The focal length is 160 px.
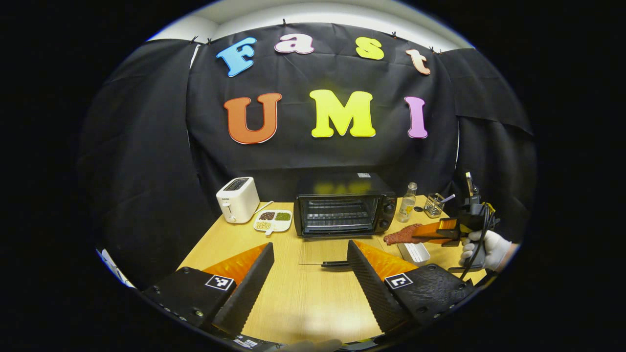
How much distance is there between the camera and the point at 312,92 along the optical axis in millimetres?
666

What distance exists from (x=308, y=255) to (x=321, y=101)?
753 millimetres

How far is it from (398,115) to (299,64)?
2.027ft

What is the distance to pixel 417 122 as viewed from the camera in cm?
68.6

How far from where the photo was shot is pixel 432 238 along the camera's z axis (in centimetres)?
24.8

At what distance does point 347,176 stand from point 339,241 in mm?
278

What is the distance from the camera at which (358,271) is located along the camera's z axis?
10.4 cm

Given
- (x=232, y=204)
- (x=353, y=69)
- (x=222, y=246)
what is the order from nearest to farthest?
(x=222, y=246) < (x=232, y=204) < (x=353, y=69)

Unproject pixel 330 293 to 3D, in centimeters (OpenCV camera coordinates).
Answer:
(4.8, 32.7, 29.3)

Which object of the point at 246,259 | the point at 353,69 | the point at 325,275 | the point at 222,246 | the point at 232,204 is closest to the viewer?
the point at 246,259

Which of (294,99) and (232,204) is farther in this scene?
(294,99)

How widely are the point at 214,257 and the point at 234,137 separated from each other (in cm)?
63.1

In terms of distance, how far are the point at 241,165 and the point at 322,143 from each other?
43.7 centimetres

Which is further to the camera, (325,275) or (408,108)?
(408,108)

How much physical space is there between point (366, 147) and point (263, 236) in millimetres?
664

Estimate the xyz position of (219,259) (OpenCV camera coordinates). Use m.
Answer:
(-0.306, 0.300, 0.387)

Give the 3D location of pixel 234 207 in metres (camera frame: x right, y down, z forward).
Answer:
(-0.303, 0.123, 0.547)

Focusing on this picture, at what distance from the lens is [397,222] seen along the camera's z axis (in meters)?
0.548

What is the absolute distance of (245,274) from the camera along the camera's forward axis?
8.2cm

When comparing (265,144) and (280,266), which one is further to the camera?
(265,144)

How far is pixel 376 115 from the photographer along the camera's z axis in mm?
705

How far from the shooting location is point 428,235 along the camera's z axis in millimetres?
249

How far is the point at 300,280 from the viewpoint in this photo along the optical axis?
0.342 m
